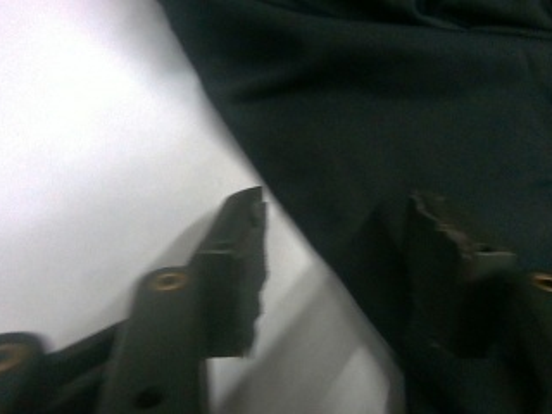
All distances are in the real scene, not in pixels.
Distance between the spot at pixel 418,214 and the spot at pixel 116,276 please 79 mm
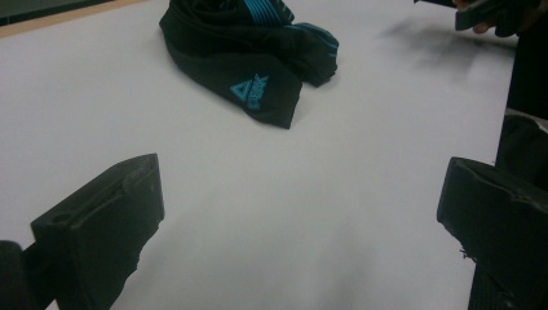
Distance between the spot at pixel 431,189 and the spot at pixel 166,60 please 285 mm
